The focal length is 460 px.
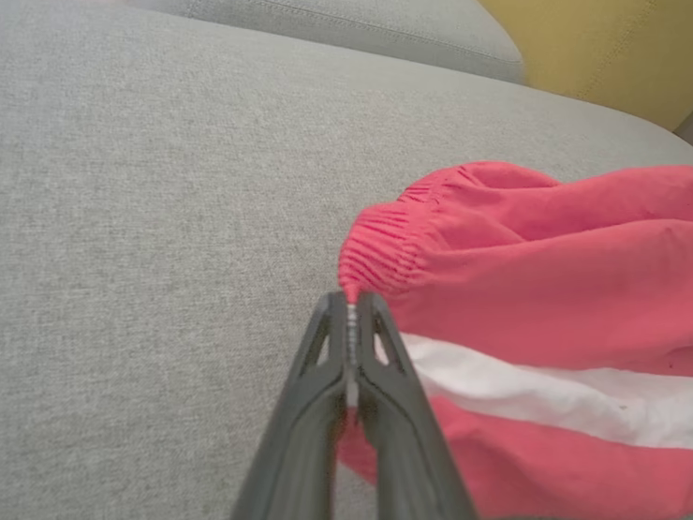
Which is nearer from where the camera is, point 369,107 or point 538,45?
point 369,107

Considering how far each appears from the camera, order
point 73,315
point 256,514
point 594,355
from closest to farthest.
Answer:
point 256,514 → point 73,315 → point 594,355

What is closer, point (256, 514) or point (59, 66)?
point (256, 514)

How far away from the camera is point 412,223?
14.8cm

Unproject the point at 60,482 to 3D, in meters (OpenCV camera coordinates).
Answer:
(-0.080, 0.062, 0.125)

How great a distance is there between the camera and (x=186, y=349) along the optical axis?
160mm

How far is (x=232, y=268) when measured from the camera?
0.614ft

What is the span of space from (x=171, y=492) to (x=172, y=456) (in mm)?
10

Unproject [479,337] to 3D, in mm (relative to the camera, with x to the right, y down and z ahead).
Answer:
(45, 27, 156)

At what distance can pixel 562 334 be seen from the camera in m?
0.179

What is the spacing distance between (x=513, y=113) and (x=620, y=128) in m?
0.196

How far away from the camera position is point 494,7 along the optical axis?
0.869 metres

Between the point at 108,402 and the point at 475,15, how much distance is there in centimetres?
81.3

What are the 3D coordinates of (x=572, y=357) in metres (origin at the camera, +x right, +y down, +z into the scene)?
(0.091, 0.039, 0.181)

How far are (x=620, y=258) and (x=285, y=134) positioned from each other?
179mm

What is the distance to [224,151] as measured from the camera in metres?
0.233

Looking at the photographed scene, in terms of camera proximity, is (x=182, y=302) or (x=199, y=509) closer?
(x=199, y=509)

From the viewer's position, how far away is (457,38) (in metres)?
0.657

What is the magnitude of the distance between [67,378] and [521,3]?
928mm

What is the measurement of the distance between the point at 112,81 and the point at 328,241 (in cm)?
14.8

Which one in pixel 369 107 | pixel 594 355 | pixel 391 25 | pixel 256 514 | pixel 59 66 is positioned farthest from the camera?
pixel 391 25

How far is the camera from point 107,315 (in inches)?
6.21

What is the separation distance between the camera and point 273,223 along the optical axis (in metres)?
0.210
